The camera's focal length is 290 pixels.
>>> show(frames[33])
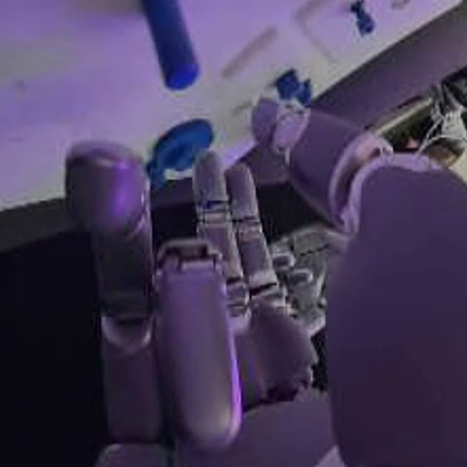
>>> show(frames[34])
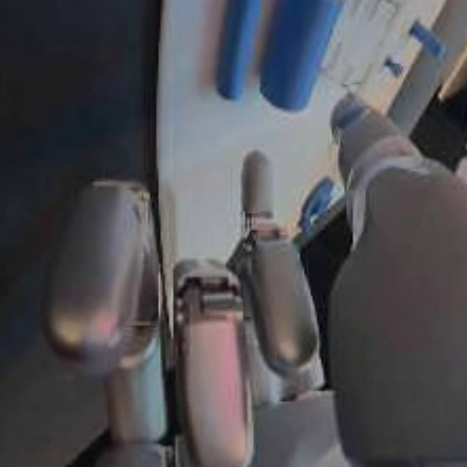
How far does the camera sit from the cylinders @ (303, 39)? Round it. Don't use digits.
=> Thirteen centimetres.
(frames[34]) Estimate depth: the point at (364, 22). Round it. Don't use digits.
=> Seventeen centimetres.
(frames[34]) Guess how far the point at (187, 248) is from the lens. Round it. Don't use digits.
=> Twenty-three centimetres.
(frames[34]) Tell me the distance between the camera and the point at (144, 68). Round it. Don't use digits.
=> Twelve centimetres.
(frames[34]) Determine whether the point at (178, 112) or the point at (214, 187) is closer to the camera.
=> The point at (178, 112).
